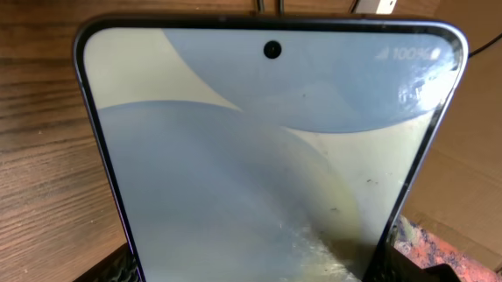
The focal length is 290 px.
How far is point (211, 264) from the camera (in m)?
0.089
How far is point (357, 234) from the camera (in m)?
0.081
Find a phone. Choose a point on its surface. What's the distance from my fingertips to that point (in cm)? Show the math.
Where the fingertips would meet: at (241, 258), depth ≈ 9.5 cm
Phone: at (265, 116), depth ≈ 6.2 cm
Ahead = object depth - fingertip depth = 6.2 - 9.5 = -3.3 cm
Right of the fingertips ≈ 0.6 cm
Down from the fingertips ≈ -4.3 cm
Straight-line distance = √(ahead² + right² + down²) = √((-3.3)² + 0.6² + (-4.3)²) = 5.5 cm
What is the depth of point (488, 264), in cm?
73.6
